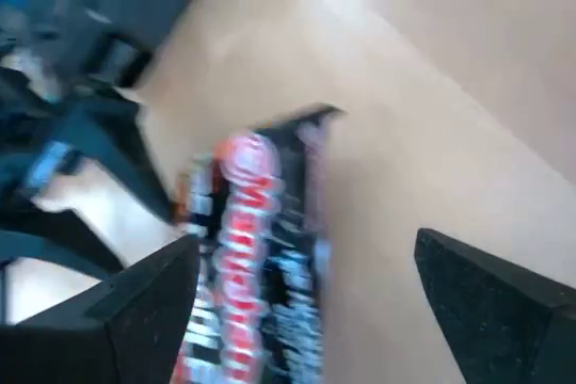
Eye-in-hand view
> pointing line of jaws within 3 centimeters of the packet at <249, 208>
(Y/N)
Y.
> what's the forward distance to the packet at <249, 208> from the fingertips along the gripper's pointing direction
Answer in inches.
1.3
